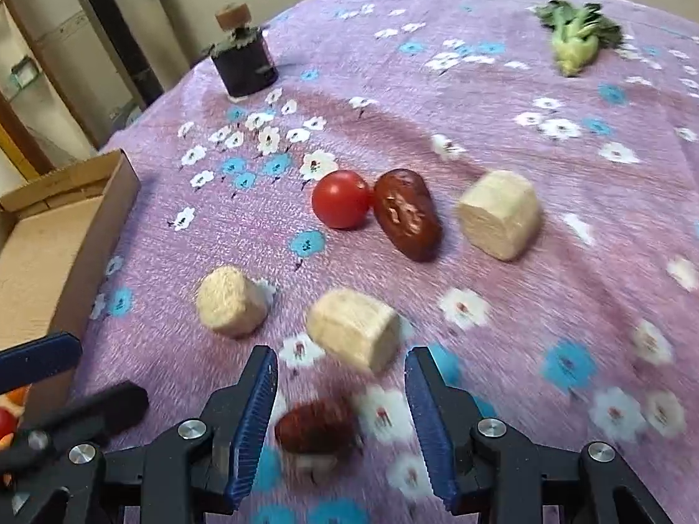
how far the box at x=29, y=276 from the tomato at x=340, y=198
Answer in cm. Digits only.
28.4
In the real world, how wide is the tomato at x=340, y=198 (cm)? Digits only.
3.1
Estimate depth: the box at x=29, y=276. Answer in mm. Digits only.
256
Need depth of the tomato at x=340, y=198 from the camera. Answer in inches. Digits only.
7.6
